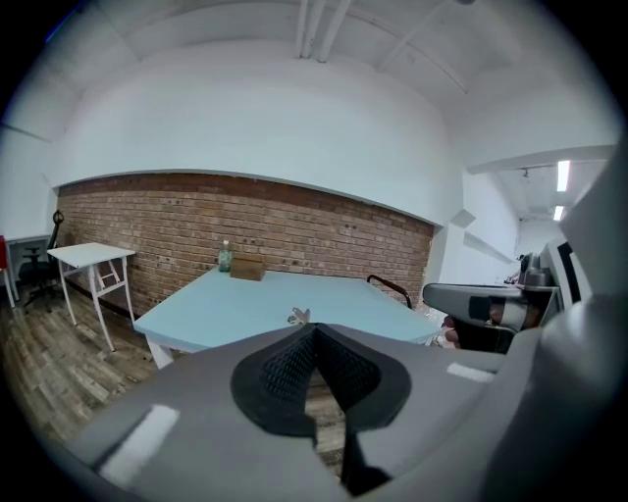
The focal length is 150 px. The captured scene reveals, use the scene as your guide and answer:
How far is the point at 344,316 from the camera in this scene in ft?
2.03

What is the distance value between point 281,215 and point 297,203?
15.5 centimetres

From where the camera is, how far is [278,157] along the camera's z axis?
0.89 m

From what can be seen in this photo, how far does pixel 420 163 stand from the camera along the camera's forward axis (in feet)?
3.72

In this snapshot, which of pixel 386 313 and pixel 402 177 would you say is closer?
pixel 386 313

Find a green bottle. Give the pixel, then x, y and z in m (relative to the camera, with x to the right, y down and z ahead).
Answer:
(224, 258), at (-0.578, 0.051, 0.854)

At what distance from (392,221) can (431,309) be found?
89.3 cm

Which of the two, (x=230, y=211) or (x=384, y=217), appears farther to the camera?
(x=384, y=217)

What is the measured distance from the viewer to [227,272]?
87.6 centimetres

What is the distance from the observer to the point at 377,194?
1080mm

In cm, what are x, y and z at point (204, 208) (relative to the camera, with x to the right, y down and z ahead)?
(-83.2, -31.8, 94.1)

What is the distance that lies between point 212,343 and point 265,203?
0.94 metres

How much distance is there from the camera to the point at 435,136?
1.14m

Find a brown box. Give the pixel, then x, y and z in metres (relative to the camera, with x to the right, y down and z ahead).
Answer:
(247, 268), at (-0.397, 0.105, 0.825)

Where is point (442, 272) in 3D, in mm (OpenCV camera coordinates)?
(1370, 234, 1299)

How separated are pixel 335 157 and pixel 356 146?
0.723 feet

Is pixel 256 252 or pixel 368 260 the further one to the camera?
pixel 368 260

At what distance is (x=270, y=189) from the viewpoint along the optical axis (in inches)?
40.67

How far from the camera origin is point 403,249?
4.491 feet
